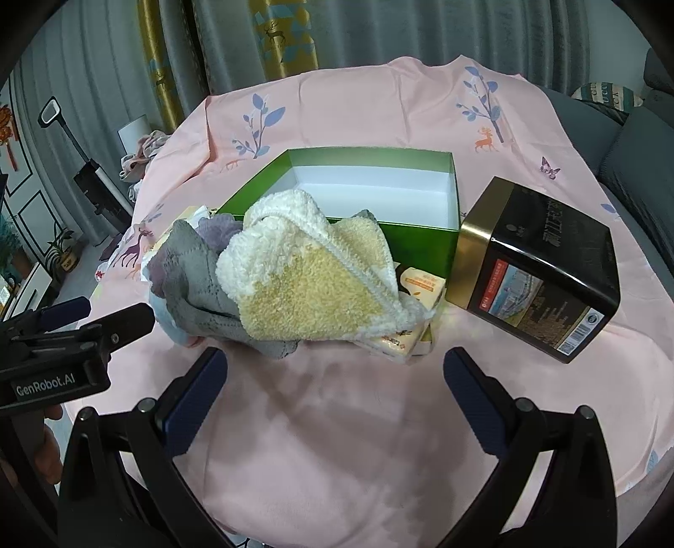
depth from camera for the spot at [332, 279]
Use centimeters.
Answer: 14.1 centimeters
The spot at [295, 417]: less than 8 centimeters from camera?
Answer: no
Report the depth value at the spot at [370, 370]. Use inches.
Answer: 7.8 inches
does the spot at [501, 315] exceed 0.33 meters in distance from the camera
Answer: no
